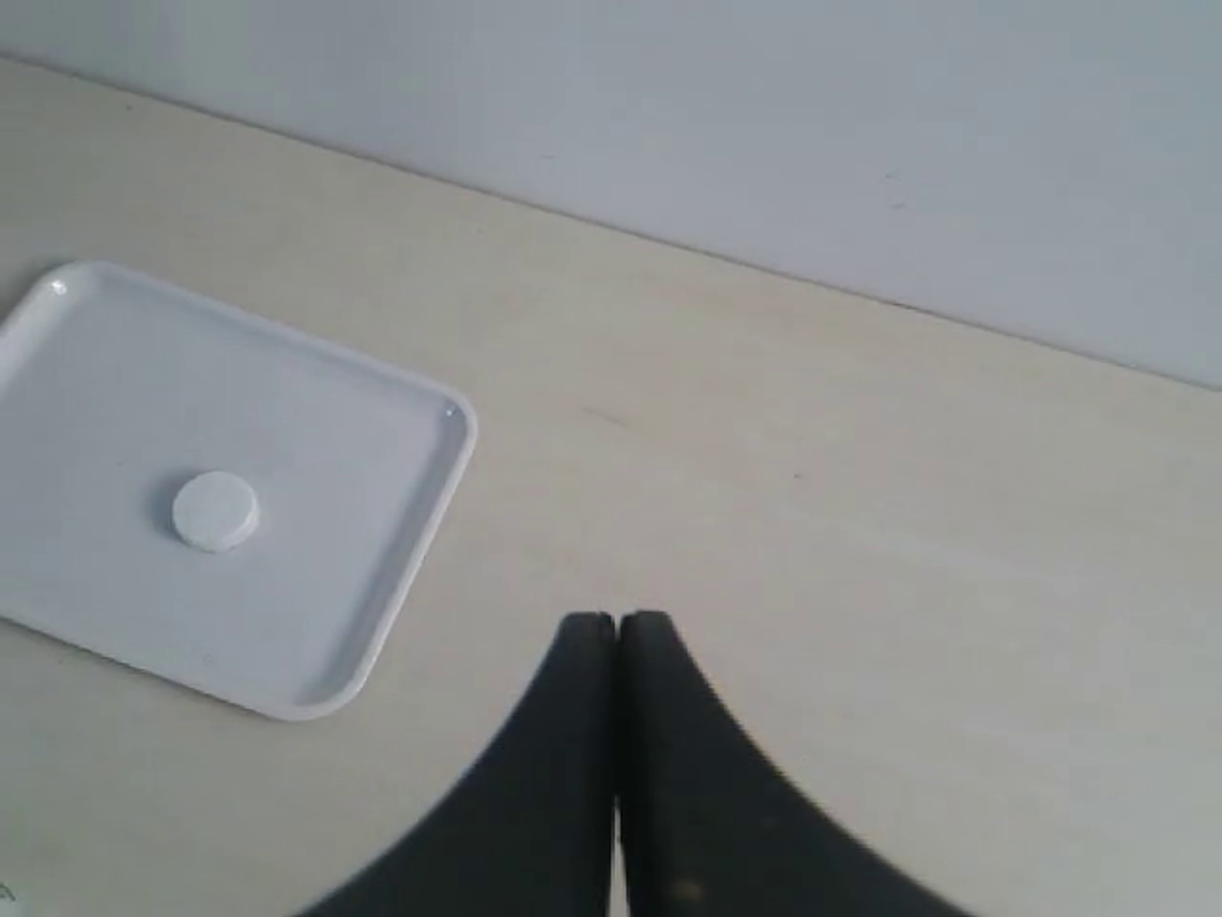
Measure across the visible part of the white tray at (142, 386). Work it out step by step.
Real span ≈ 20.3 cm
Edges: (135, 665), (260, 320)
Span in pixels = √((260 − 135)² + (665 − 320)²) = 367 px
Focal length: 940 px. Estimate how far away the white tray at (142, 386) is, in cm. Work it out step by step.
Distance from the camera = focal length × real span ÷ span in pixels = 940 × 20.3 ÷ 367 = 52.0 cm
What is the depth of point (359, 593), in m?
0.490
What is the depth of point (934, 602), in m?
0.530
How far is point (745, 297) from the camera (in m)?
0.615
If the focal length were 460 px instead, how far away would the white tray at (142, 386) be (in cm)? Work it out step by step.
Distance from the camera = focal length × real span ÷ span in pixels = 460 × 20.3 ÷ 367 = 25.4 cm
